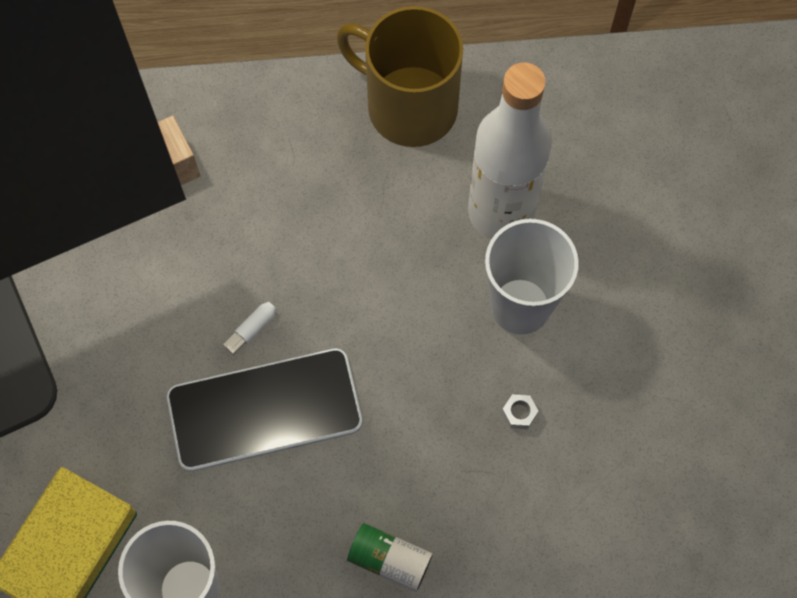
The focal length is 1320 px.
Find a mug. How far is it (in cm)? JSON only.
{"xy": [409, 63], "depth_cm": 121.1}
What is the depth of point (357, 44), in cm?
229.9
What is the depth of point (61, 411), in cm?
111.0
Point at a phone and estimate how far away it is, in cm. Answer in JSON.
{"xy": [263, 409], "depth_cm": 110.2}
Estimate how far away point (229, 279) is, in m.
1.150
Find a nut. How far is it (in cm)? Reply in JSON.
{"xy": [523, 402], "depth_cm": 110.3}
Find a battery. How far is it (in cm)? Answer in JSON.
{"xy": [389, 557], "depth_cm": 103.6}
